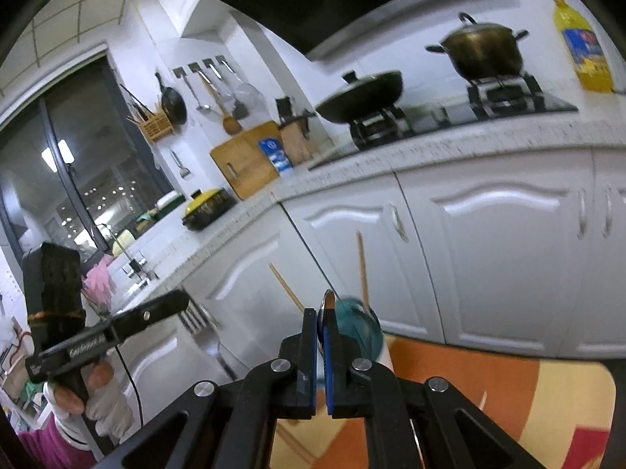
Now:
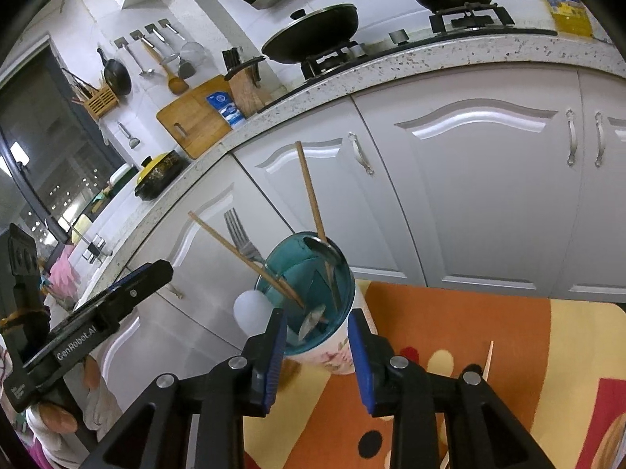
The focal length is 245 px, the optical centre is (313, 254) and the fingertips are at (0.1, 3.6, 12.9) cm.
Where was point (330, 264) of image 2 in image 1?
[368, 327]
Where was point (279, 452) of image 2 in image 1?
out of view
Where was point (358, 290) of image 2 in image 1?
[385, 344]
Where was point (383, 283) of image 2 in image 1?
[407, 338]
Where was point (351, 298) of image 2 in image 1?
[379, 351]
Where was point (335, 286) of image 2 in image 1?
[369, 345]
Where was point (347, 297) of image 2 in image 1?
[376, 352]
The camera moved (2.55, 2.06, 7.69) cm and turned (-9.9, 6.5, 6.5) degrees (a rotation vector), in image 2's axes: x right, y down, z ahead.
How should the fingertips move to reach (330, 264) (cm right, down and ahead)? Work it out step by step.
Match in image 1: (368, 327)
Lens distortion: too large to triangulate
Depth ~ 23.8 cm
Right of the camera = (x - centre x) * depth / focal length = (330 - 313) * 23.8 / 245 = 1.7 cm
Down from the camera = (y - centre y) * depth / focal length = (264 - 254) * 23.8 / 245 = 1.0 cm
Offset = (right, down, depth) - fingertips = (1.7, 1.0, 23.8) - (0.1, 3.6, 12.9) = (1.6, -2.6, 10.9) cm
Between the fingers? no
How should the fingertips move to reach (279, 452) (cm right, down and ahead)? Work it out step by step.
Match in image 1: out of view, so can't triangulate
Depth ~ 23.6 cm
Right of the camera ~ -4.4 cm
Down from the camera ~ 25.5 cm
Offset = (right, down, depth) - fingertips = (-4.4, 25.5, 23.6) - (0.1, 3.6, 12.9) = (-4.5, 21.9, 10.7) cm
Between the fingers? no
